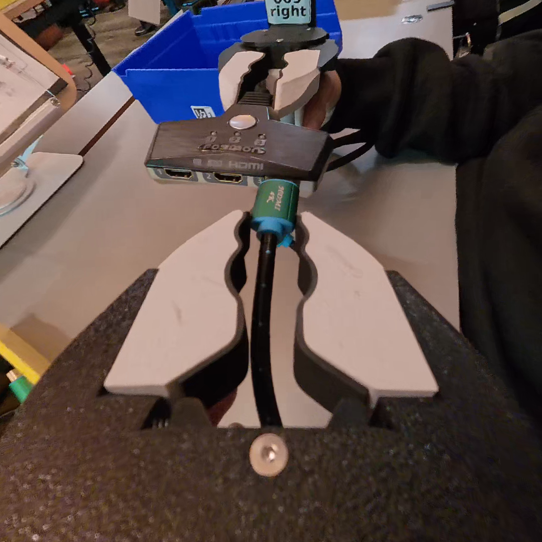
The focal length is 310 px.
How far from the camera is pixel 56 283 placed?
1.246ft

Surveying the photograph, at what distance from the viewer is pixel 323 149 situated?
0.15 metres

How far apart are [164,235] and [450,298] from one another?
311mm

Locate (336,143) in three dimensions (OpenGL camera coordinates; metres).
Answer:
(0.079, 0.156, -0.360)

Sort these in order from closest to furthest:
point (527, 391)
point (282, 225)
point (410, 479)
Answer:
point (410, 479)
point (282, 225)
point (527, 391)

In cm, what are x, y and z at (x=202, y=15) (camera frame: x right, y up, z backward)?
(-12.4, 46.3, -51.4)

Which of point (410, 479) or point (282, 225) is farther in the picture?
point (282, 225)

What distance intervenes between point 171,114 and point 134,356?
51.8cm

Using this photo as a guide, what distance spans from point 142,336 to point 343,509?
2.05 inches

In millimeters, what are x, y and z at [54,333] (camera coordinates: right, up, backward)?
(-231, -64, -340)

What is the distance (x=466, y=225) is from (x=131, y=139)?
52.8 cm

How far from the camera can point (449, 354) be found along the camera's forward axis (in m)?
0.07

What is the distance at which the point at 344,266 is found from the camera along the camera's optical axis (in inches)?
3.73

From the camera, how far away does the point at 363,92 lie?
0.29 metres

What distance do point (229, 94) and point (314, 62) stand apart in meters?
0.07

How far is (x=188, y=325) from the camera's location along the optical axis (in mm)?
77

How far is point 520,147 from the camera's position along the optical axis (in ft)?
0.82

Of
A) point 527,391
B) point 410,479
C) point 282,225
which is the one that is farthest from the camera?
point 527,391

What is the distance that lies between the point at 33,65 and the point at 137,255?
34.0 centimetres

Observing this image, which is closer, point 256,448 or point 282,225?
point 256,448

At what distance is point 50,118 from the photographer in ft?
1.41

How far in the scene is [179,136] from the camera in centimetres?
15.8

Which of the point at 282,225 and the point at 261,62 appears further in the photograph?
the point at 261,62
